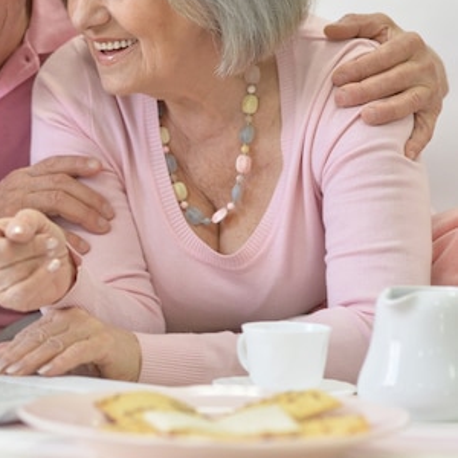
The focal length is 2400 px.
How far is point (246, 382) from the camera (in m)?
1.96
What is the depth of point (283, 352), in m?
1.90
